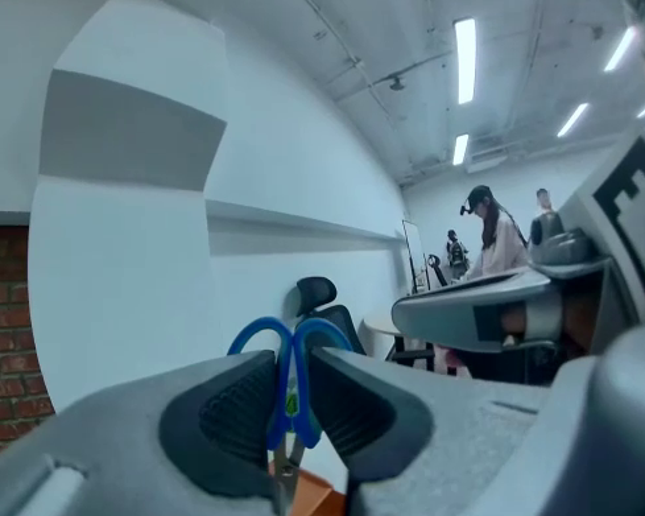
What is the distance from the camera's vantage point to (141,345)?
290 mm

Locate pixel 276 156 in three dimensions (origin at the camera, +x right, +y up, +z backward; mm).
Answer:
(-202, 468, -831)

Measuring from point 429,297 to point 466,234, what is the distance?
5.160 metres

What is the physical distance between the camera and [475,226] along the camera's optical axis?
4098mm

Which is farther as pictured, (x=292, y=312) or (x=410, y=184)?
(x=410, y=184)

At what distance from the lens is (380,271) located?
2.392m

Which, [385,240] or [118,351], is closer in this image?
[118,351]

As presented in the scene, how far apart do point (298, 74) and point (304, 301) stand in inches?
71.22

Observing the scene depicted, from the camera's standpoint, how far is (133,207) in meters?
0.313

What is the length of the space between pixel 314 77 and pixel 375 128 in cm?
132.8

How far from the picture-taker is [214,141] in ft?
1.333

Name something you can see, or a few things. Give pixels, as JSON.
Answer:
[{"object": "blue scissors", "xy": [290, 375]}]

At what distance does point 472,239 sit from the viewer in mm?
4050

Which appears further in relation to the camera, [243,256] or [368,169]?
[368,169]

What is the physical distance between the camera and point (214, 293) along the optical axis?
0.461 metres

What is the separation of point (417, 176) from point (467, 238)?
1.814 metres

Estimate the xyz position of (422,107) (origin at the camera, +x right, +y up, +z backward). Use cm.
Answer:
(155.0, 219.3, -242.1)

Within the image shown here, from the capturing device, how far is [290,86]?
44.73 inches
